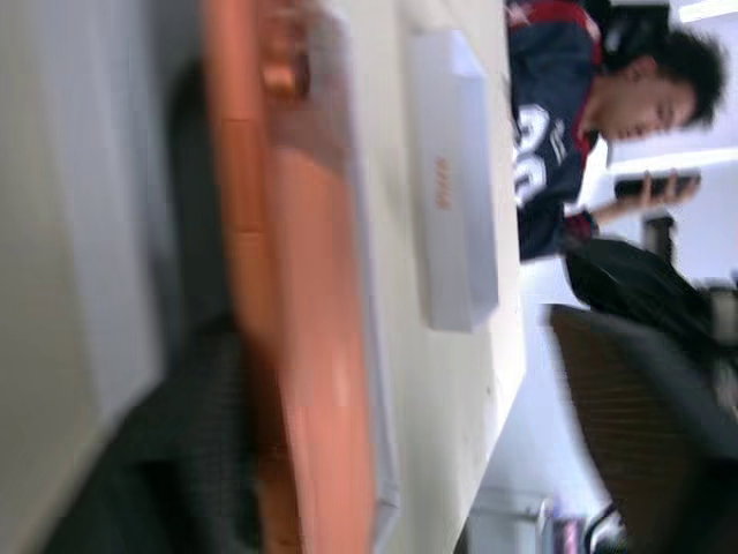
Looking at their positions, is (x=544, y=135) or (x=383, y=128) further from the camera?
(x=544, y=135)

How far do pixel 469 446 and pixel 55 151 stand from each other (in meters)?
0.361

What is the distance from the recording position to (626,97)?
3.024 ft

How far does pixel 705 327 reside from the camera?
178 mm

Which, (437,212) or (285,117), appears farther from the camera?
(437,212)

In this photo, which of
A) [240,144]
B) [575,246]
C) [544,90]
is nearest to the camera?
[240,144]

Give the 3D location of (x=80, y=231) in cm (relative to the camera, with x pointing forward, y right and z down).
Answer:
(9.2, -5.9, -1.0)

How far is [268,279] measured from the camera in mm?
80

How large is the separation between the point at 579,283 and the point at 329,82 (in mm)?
115

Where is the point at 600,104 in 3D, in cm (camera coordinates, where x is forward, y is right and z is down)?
(93.9, 48.1, -36.4)

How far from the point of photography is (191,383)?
0.067 meters

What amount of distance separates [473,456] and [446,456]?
7.8 centimetres

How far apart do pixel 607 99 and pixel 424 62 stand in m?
0.822

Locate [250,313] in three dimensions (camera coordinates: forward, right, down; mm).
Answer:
(79, -20, 6)

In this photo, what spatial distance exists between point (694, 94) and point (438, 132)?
896mm

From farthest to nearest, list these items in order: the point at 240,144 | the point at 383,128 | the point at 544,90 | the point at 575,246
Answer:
the point at 544,90
the point at 383,128
the point at 575,246
the point at 240,144

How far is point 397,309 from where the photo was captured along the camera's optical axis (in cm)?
24.8

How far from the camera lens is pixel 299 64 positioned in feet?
0.295

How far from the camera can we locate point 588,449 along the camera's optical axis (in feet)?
0.273

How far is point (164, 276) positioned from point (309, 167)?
4.3 cm

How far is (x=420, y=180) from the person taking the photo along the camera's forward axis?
0.967 ft

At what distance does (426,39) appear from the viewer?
11.31 inches

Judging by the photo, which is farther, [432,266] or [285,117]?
[432,266]
